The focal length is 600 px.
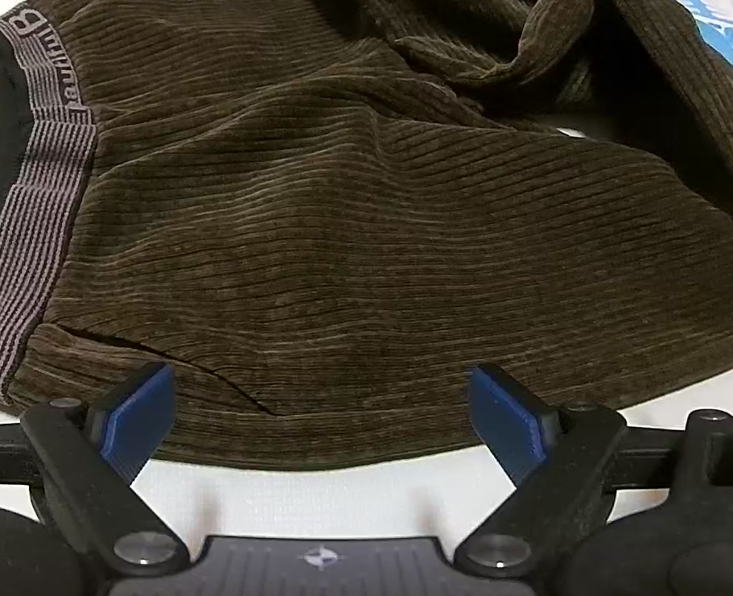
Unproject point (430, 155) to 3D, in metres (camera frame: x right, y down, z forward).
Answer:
(0.036, -0.079, 0.332)

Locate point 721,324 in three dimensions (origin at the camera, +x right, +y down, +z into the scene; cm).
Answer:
(21.9, 2.2, 32.6)

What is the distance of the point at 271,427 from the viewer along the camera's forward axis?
248mm

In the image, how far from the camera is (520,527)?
0.07 meters

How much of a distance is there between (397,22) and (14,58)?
27.3 centimetres

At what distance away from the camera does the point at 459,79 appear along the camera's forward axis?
0.38 metres

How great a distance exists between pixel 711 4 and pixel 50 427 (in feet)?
2.81

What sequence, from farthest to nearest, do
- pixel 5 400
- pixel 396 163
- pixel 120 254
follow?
1. pixel 396 163
2. pixel 120 254
3. pixel 5 400

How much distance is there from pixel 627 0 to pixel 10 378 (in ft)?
1.34

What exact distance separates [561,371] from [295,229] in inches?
6.05

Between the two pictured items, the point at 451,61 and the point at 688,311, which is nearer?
the point at 688,311

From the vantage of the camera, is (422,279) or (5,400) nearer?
(5,400)

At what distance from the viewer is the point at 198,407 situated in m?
0.24

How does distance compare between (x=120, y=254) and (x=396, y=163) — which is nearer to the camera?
(x=120, y=254)

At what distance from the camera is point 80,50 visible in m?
0.35

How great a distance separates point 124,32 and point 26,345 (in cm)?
24.3

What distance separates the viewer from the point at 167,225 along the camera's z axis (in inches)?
11.63

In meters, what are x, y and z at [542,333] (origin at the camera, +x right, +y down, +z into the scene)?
(0.092, 0.020, 0.307)

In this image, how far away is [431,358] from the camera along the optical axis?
289mm

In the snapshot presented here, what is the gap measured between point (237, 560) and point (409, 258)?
0.827 feet

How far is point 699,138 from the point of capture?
1.125ft

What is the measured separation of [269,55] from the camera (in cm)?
39.4

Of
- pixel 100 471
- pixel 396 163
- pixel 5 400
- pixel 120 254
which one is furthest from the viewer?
pixel 396 163
